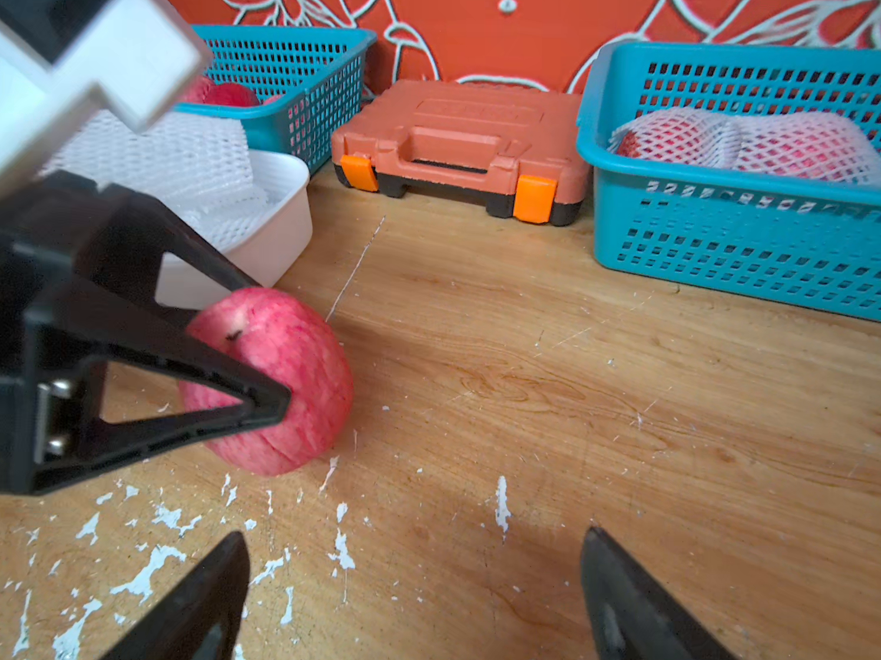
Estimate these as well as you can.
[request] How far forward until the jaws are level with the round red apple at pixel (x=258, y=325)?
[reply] The round red apple at pixel (x=258, y=325) lies ahead of the gripper tips, along the gripper axis, by 8.8 centimeters.
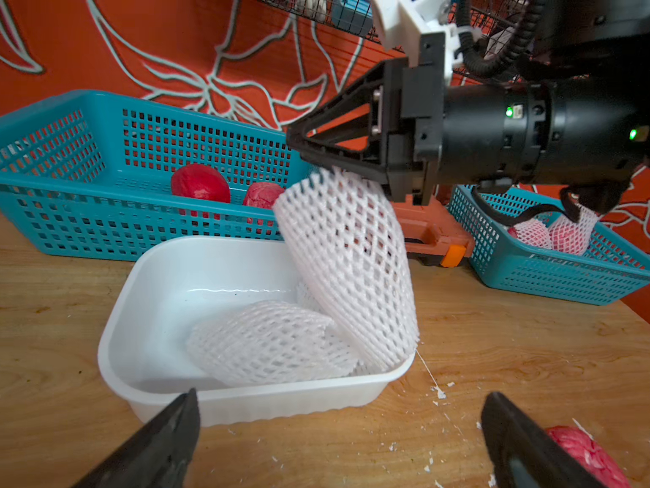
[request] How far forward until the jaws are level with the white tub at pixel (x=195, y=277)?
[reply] The white tub at pixel (x=195, y=277) lies ahead of the gripper tips, along the gripper axis, by 20.3 centimeters.
